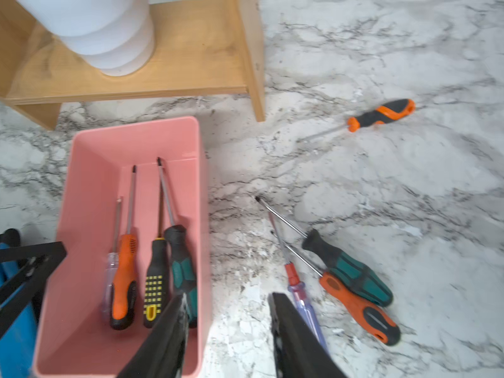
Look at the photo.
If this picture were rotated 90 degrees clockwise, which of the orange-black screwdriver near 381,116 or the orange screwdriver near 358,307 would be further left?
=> the orange screwdriver
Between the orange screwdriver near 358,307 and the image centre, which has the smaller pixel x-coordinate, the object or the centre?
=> the centre
